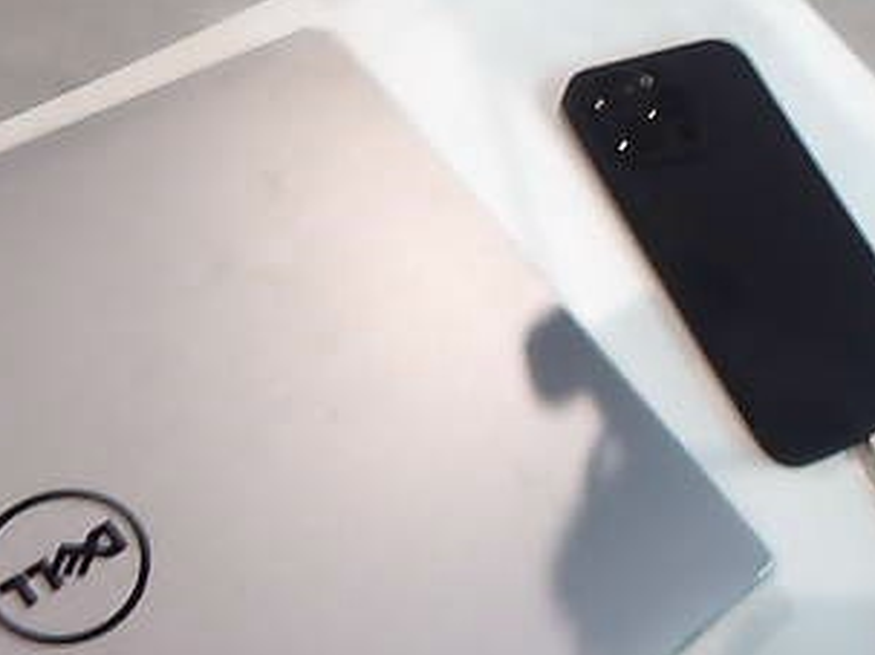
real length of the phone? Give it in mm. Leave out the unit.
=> 160
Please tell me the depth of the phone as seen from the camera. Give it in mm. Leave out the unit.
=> 440
